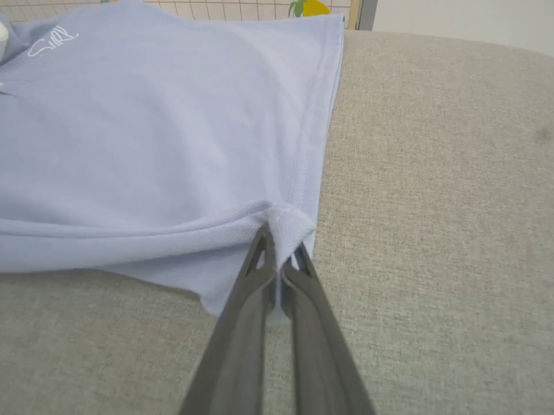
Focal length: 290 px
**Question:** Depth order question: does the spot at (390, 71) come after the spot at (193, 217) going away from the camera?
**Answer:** Yep.

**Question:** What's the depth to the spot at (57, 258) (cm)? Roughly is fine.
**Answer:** 13 cm.

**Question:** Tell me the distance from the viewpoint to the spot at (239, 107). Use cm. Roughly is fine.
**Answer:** 20 cm.

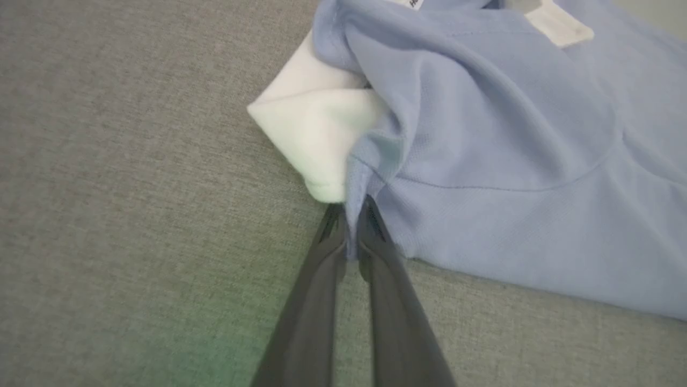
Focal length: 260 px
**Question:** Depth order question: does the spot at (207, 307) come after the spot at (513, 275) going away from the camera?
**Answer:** Nope.

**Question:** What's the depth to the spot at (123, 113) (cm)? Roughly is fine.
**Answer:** 11 cm.

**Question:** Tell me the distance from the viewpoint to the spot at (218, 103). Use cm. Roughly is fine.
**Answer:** 12 cm.

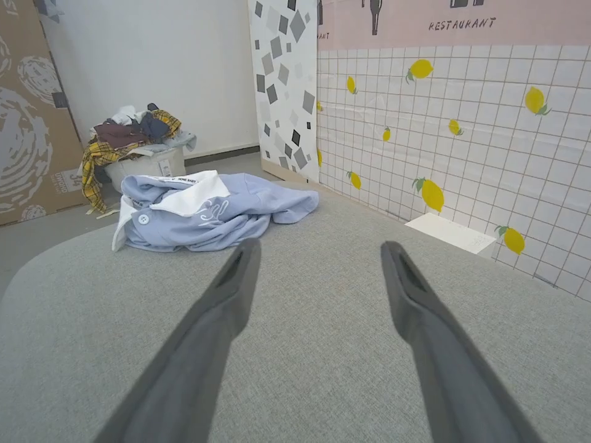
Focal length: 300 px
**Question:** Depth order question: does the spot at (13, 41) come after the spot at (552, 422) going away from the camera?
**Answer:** Yep.

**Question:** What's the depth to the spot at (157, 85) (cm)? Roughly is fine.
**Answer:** 161 cm.

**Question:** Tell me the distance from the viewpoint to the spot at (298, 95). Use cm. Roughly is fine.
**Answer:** 124 cm.

